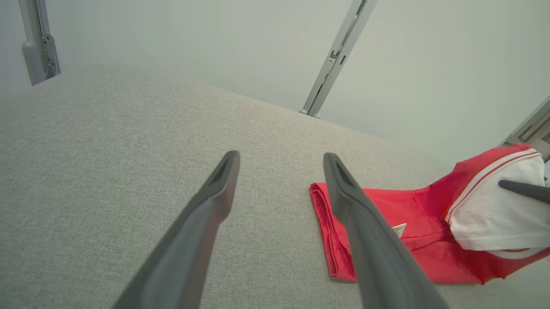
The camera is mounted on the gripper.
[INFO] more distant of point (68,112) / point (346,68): point (346,68)
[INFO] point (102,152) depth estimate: 241 mm
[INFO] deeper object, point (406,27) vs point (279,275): point (406,27)
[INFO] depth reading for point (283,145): 375 mm
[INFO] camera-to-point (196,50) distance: 756 mm
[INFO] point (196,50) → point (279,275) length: 785 mm
